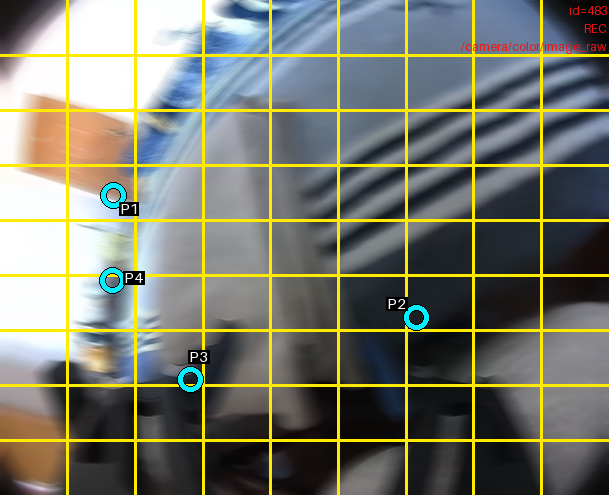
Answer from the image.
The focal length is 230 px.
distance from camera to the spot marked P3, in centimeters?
That's 7.2cm.

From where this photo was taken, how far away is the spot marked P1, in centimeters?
Roughly 193.1cm from the viewpoint.

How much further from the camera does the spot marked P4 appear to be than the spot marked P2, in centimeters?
That's about 120.9cm.

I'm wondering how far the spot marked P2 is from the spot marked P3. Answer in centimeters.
It comes to 11.4cm.

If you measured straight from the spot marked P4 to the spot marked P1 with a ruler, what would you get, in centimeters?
128.8cm or so.

